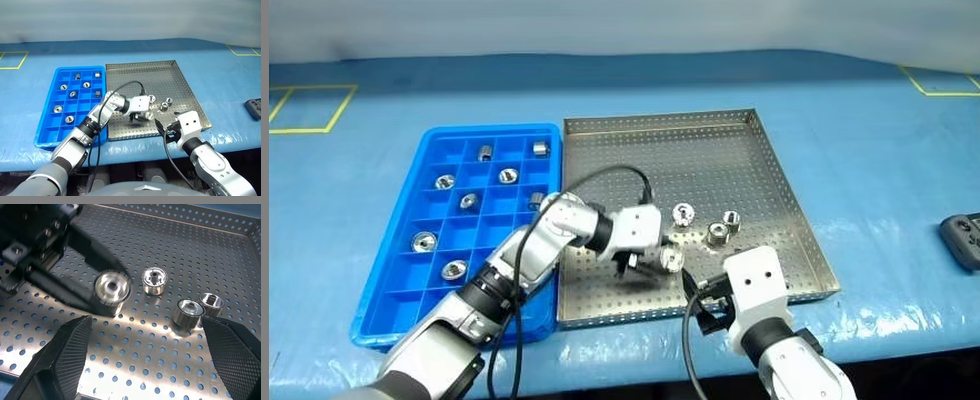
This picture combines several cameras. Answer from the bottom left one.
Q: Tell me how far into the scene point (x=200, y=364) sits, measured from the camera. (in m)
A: I'd estimate 0.190 m.
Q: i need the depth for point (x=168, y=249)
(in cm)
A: 32.4 cm.
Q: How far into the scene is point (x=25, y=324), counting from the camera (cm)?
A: It's 20.4 cm away.
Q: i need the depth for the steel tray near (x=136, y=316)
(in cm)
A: Somewhere near 22.6 cm.
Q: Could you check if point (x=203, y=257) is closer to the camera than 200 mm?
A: No
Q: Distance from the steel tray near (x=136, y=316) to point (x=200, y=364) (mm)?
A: Best guess: 99 mm.
